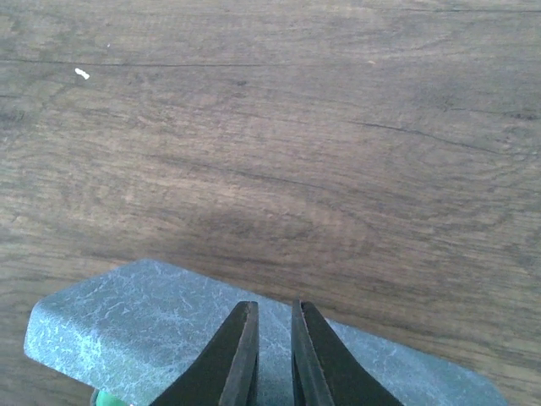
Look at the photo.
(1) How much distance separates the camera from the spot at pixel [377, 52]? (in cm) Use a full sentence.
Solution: The distance between the camera and the spot at pixel [377, 52] comes out to 20.9 cm.
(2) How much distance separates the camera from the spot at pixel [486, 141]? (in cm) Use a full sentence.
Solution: The distance between the camera and the spot at pixel [486, 141] comes out to 18.2 cm.
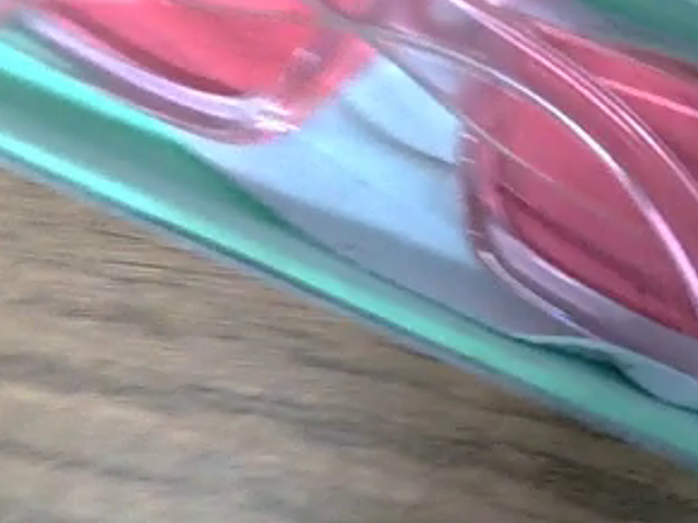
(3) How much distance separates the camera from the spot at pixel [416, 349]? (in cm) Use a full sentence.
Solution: The distance between the camera and the spot at pixel [416, 349] comes out to 13.0 cm.
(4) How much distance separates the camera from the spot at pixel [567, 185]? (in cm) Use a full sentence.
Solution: The distance between the camera and the spot at pixel [567, 185] comes out to 11.7 cm.
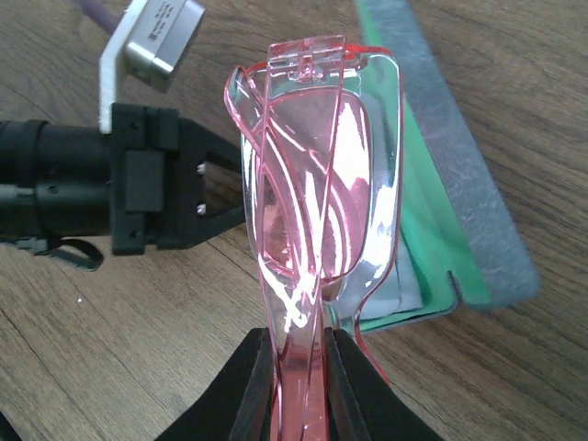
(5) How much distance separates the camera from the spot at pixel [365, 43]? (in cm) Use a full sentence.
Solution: The distance between the camera and the spot at pixel [365, 43] comes out to 25.2 cm.
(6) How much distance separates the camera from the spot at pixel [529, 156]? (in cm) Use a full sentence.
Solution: The distance between the camera and the spot at pixel [529, 156] comes out to 20.6 cm.
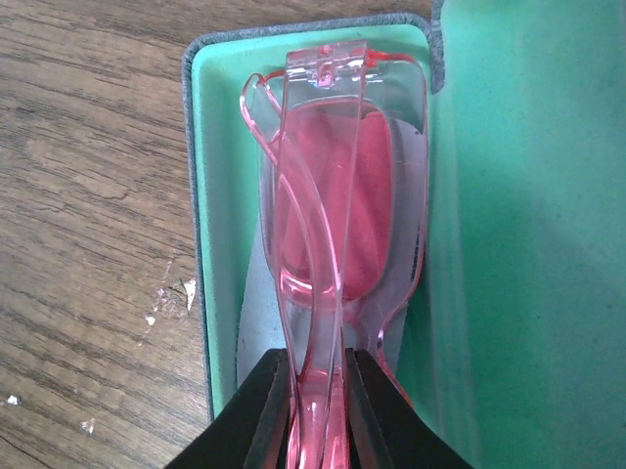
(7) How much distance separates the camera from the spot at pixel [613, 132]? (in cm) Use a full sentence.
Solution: The distance between the camera and the spot at pixel [613, 132] comes out to 10.2 cm.
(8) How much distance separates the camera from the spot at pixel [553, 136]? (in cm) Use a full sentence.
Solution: The distance between the camera and the spot at pixel [553, 136] comes out to 10.5 cm.
